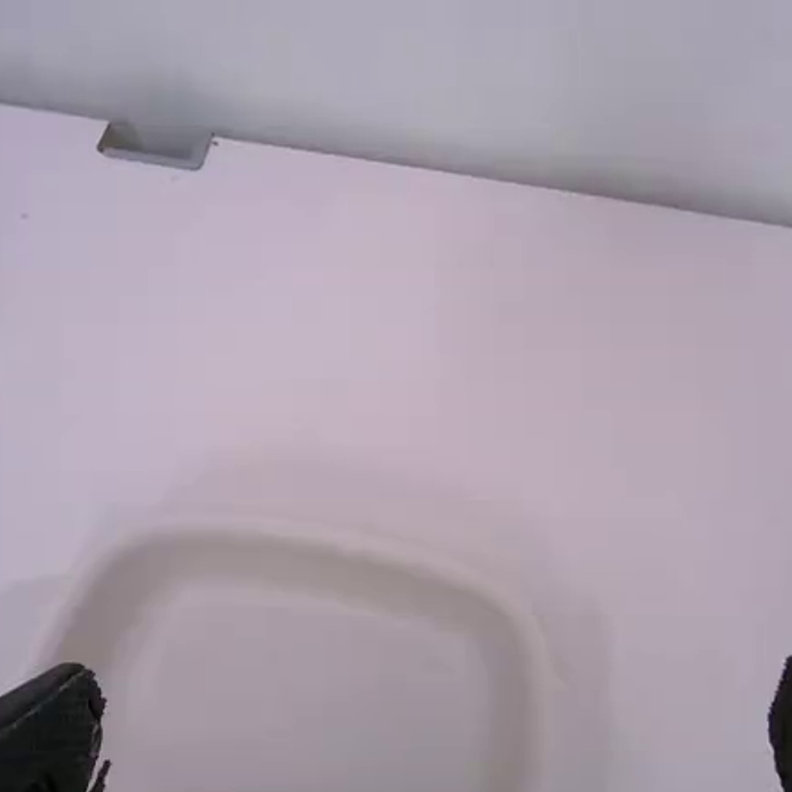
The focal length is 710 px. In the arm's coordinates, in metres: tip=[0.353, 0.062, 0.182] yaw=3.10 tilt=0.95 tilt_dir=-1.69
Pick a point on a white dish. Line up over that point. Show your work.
White dish: at (309, 551)
Going straight down, the gripper lands at: (390, 783)
Error right in the image ~ -0.038 m
Error up in the image ~ 0.087 m
Image right, in the arm's axes = (cos(yaw), sin(yaw)) = (cos(3.10), sin(3.10)) = (-0.999, 0.042)
Image up, in the arm's axes = (-sin(yaw), cos(yaw)) = (-0.042, -0.999)
Move = error right * image right + error up * image up = -0.038 * (-0.999, 0.042) + 0.087 * (-0.042, -0.999) = (0.034, -0.089) m
New position = tip + move = (0.353, 0.062) + (0.034, -0.089) = (0.387, -0.027) m
Length of the move = sqrt(0.034**2 + (-0.089)**2) = 0.095 m
Lined up to begin with (within 0.02 m)? 0.095 >= 0.02, so no
